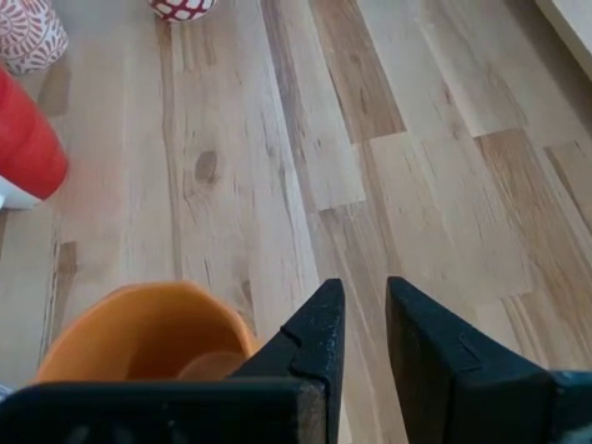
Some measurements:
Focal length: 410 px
<question>Cutting a taut straight cable from the camera to each object, which object, the round coffee mug at pixel (160, 332) or the patterned white mug at pixel (15, 26), gets the shorter cable?</question>
<answer>the round coffee mug</answer>
<question>Suppose an object were set at the exact midpoint of the round coffee mug at pixel (160, 332) and the patterned white mug at pixel (15, 26). Would it show up left of the round coffee mug at pixel (160, 332) in the image?</question>
<answer>yes</answer>
<question>On which side of the patterned white mug at pixel (15, 26), right or left as the camera sees it, should a brace go so it doesn't tip when the gripper pulls it sideways?</question>
<answer>right</answer>
<question>After exchanging the positions of the patterned white mug at pixel (15, 26) and the round coffee mug at pixel (160, 332), would the camera see the round coffee mug at pixel (160, 332) as the more distant of the two?</question>
<answer>yes</answer>
